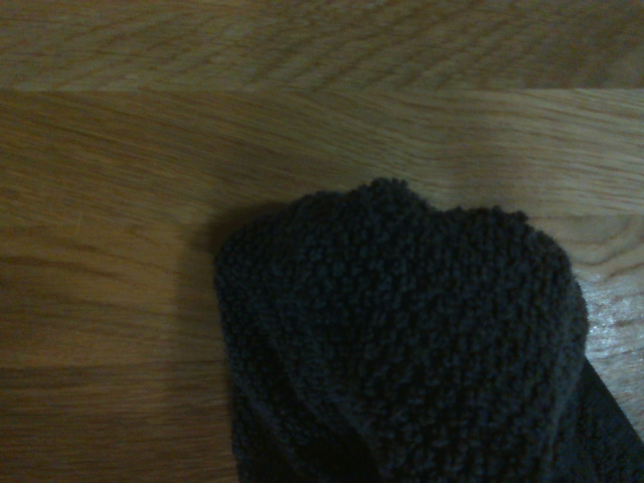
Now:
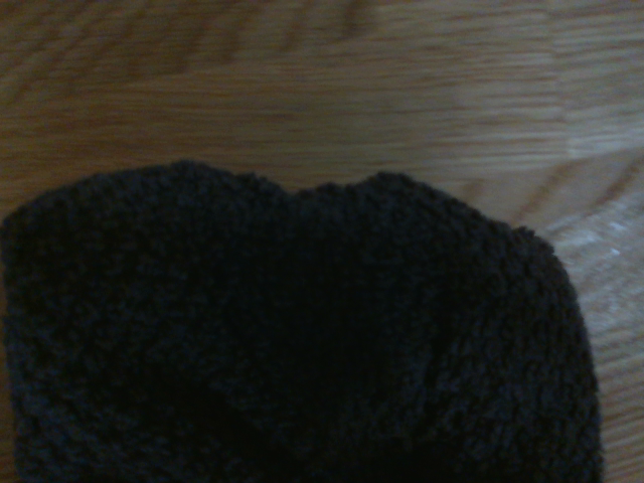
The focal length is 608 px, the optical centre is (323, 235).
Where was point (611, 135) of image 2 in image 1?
out of view
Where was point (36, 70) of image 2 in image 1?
[453, 71]
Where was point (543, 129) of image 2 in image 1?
out of view
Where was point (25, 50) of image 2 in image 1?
[447, 55]
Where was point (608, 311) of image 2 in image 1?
out of view
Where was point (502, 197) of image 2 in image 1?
out of view
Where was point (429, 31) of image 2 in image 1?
out of view
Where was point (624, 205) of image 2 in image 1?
out of view
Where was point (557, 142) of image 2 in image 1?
out of view
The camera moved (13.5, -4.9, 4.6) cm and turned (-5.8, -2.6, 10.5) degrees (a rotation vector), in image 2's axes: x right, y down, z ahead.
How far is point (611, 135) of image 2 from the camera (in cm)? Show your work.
Same point in image 1: out of view, so can't triangulate
Depth by eye ≈ 18.9 cm
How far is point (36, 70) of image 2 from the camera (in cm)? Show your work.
Same point in image 1: (453, 71)
Lens distortion: small
Without the rotation = (453, 71) rotated by (5.8, 2.6, -10.5) degrees = (448, -24)
Disparity in x = 448 − 36 = 412 px
Pixels from centre = 448 − 323 = 125 px
Depth = (focal length × move right − pixels from centre × move ahead) / disparity = (608 × 13.5 − 125 × 4.6) / 412 = (8208 − 575) / 412 = 7633 / 412 = 18.5 cm
